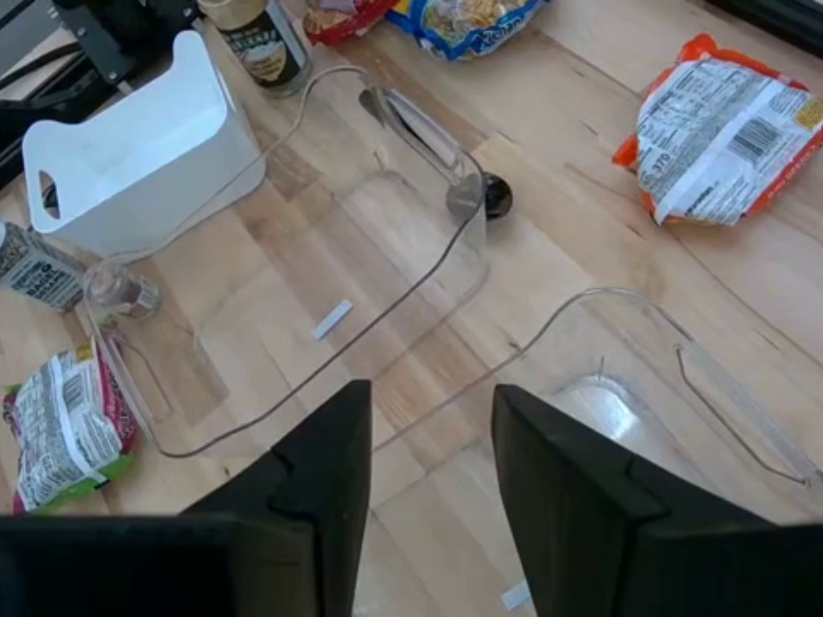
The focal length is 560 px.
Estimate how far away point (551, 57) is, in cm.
46.6
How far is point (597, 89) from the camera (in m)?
0.442
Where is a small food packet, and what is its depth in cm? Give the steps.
Position in the image: (734, 125)
Endpoints: (650, 213), (774, 71)
Apparent size = sqrt((774 - 650)^2 + (213 - 71)^2) = 189 px
Real size ≈ 12.7 cm
Depth = focal length * real size / apparent size = 560 * 12.7 / 189 = 37.6 cm
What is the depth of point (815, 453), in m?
0.315
